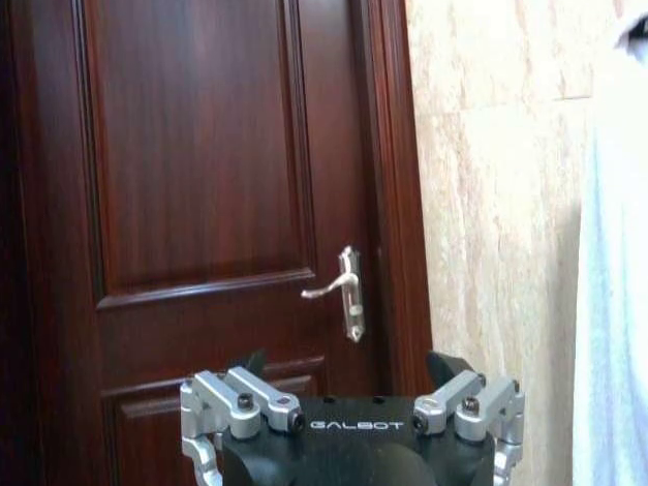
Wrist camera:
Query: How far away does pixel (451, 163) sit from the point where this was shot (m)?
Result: Roughly 0.61 m from the viewpoint.
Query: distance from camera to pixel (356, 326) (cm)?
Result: It's roughly 68 cm from the lens.
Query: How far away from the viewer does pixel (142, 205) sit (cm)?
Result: It's about 68 cm away.
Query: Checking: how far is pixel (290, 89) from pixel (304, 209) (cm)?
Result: Close to 19 cm.
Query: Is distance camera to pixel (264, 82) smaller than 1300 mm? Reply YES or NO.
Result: YES
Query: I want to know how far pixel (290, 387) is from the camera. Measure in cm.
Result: Somewhere near 67 cm.
